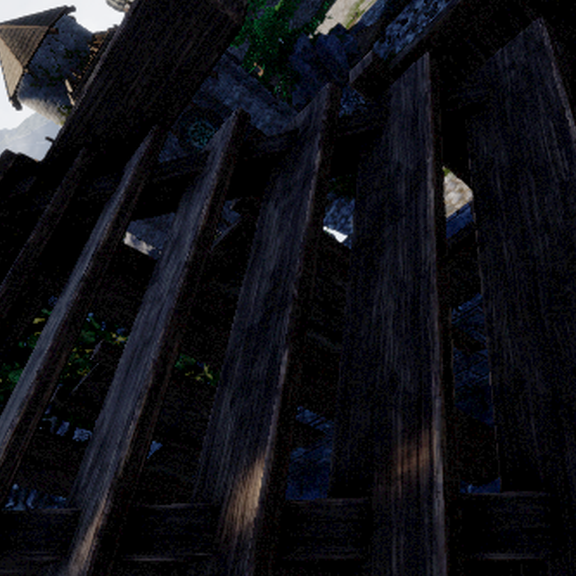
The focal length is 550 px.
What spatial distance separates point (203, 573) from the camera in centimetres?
119

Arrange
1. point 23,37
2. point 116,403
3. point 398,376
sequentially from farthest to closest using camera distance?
point 23,37
point 116,403
point 398,376

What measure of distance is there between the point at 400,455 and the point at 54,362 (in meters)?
1.09

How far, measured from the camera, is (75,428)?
24.6 feet

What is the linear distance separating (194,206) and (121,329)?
6.90m

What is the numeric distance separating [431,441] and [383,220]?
76 cm

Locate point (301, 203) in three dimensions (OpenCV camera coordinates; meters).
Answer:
(0.05, -0.26, 1.74)

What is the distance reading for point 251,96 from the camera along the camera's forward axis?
22.3 metres

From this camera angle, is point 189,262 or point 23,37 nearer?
point 189,262

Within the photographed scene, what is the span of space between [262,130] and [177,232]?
21.6m

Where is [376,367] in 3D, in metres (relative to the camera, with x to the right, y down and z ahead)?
(0.22, 0.19, 1.32)

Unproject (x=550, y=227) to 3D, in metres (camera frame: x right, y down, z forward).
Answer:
(0.65, -0.15, 1.30)

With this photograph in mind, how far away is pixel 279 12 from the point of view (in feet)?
81.2

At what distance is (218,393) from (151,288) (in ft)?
1.85

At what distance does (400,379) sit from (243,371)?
1.53 feet

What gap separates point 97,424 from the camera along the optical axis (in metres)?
1.68

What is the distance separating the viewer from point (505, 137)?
1625mm

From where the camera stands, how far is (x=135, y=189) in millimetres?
2167

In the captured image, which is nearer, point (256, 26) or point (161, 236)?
point (256, 26)

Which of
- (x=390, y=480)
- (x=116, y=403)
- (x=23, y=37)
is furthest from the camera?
(x=23, y=37)

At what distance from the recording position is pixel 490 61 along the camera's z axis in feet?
6.26

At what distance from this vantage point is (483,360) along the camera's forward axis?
4317 millimetres

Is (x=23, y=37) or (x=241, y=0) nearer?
(x=241, y=0)
